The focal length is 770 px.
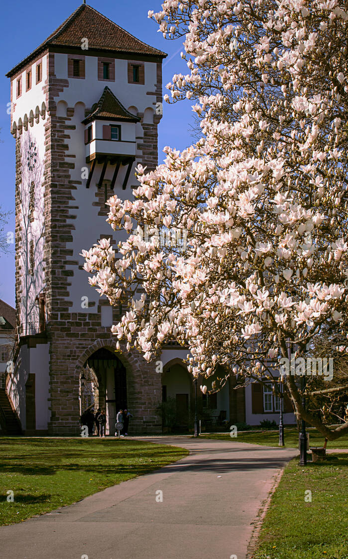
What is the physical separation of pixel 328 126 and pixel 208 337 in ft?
12.1

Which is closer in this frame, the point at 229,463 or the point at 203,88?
the point at 203,88

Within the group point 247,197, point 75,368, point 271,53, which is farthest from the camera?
point 75,368

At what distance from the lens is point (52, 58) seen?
3746cm

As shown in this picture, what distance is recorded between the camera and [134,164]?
38904 millimetres

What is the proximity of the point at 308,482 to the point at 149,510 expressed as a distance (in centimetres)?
507

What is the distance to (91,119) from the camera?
3691cm

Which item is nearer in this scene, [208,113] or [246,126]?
[246,126]

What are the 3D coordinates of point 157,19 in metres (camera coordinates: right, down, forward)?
(-0.28, -4.39, 12.83)

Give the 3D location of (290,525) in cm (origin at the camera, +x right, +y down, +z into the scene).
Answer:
(183, 387, 1219)

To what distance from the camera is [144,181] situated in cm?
1037

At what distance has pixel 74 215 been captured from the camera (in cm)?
3676

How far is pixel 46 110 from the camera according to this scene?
37.5 metres

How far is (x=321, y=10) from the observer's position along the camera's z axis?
1034 centimetres

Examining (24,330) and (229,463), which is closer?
(229,463)

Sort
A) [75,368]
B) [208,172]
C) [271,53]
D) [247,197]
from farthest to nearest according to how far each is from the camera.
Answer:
[75,368] > [271,53] > [208,172] > [247,197]

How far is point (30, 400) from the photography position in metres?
35.5

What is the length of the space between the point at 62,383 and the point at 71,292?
14.1 ft

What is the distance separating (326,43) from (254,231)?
3.14 metres

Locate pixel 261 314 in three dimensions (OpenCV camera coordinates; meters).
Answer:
(0.98, 0.39, 8.61)

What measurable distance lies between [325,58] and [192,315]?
398cm

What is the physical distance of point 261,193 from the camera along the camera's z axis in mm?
8695

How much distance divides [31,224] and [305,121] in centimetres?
3009
